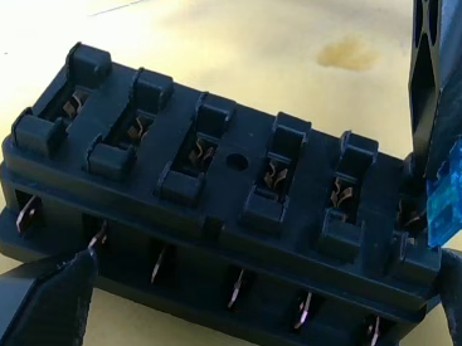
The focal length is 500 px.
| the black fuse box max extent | 3 inches |
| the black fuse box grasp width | 2 inches |
